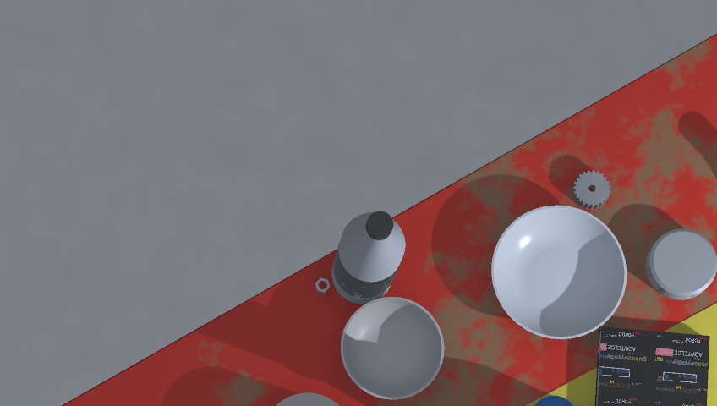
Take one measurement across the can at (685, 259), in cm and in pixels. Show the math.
Physical size: about 8.9 cm
Opposite edges: (656, 289), (706, 239)
Size in pixels = sqrt((706 - 656)^2 + (289 - 239)^2) = 71 px
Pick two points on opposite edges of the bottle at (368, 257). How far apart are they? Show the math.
Physical size: about 7.4 cm
Opposite edges: (338, 247), (398, 267)
Size in pixels = sqrt((398 - 338)^2 + (267 - 247)^2) = 63 px
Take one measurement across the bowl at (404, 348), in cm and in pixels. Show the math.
Physical size: about 12.5 cm
Opposite edges: (341, 348), (443, 348)
Size in pixels = 443 - 341 = 102 px
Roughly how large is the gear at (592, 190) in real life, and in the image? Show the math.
Physical size: about 4.6 cm
Opposite edges: (576, 178), (606, 200)
Size in pixels = sqrt((606 - 576)^2 + (200 - 178)^2) = 37 px
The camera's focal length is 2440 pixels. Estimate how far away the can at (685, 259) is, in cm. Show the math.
Distance from the camera = focal length * physical size / size in pixels = 2440 * 8.9 / 71 = 305.9 cm
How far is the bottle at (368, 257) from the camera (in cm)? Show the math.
Distance from the camera = focal length * physical size / size in pixels = 2440 * 7.4 / 63 = 286.6 cm
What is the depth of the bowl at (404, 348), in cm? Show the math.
Distance from the camera = focal length * physical size / size in pixels = 2440 * 12.5 / 102 = 299.0 cm
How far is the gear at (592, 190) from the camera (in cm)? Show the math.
Distance from the camera = focal length * physical size / size in pixels = 2440 * 4.6 / 37 = 303.4 cm
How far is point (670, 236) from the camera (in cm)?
302.8
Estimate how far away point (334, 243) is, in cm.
371.0
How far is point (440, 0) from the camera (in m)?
3.803
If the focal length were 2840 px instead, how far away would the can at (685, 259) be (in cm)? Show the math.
Distance from the camera = focal length * physical size / size in pixels = 2840 * 8.9 / 71 = 356.0 cm
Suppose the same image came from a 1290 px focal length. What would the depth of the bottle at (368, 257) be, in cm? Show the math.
Distance from the camera = focal length * physical size / size in pixels = 1290 * 7.4 / 63 = 151.5 cm
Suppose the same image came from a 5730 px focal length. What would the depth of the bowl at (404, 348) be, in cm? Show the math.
Distance from the camera = focal length * physical size / size in pixels = 5730 * 12.5 / 102 = 702.2 cm
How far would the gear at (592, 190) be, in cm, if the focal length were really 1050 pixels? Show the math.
Distance from the camera = focal length * physical size / size in pixels = 1050 * 4.6 / 37 = 130.5 cm
